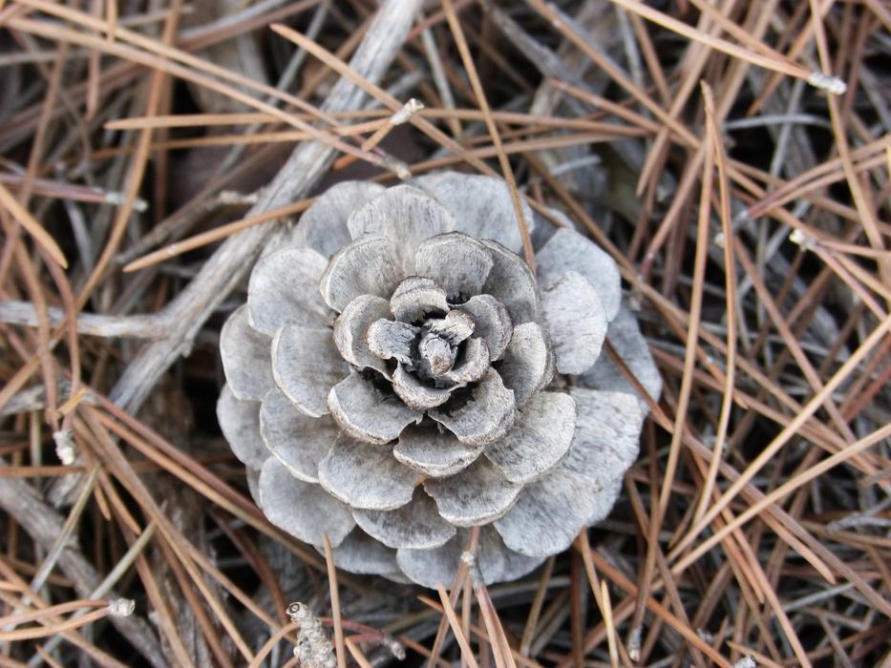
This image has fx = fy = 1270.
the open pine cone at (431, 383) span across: 6 centimetres
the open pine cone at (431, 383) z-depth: 17 centimetres
